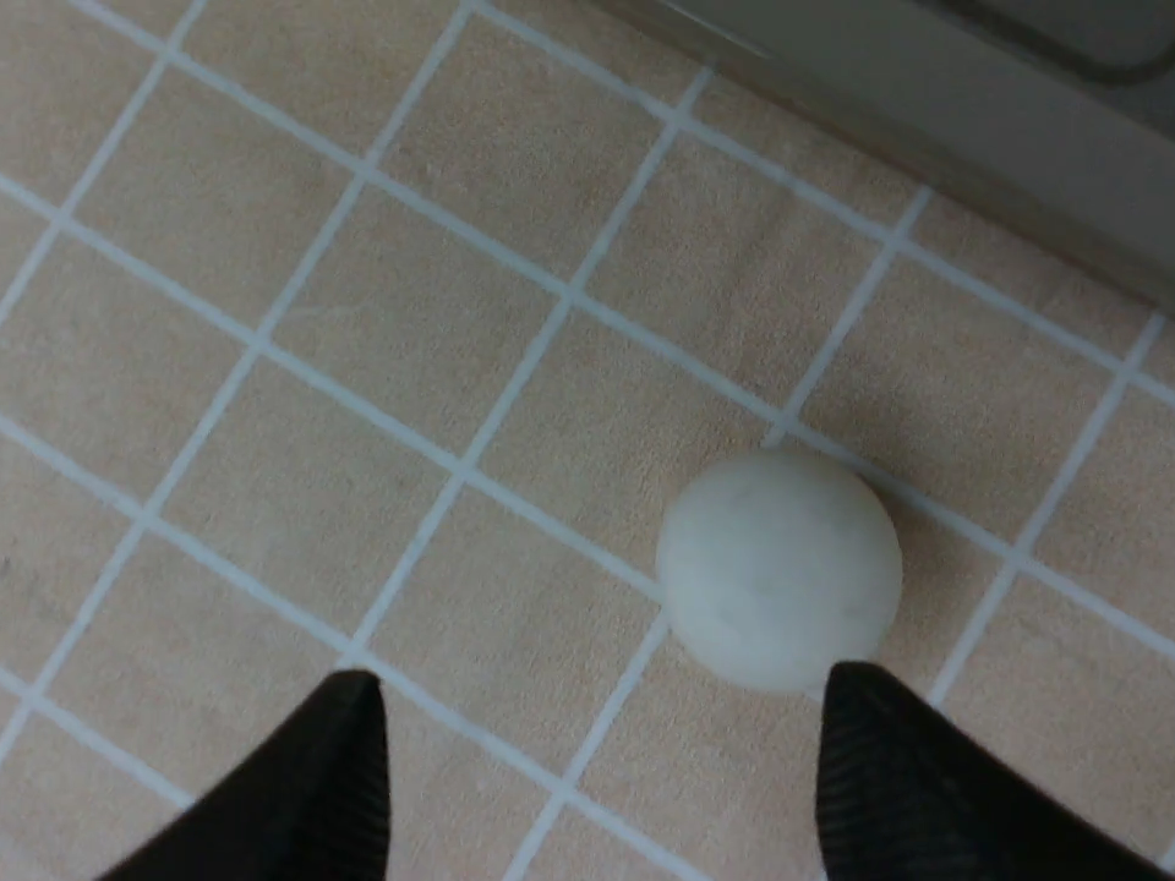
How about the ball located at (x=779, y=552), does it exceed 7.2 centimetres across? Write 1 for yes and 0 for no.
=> 0
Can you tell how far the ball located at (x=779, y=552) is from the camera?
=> Roughly 0.168 metres.
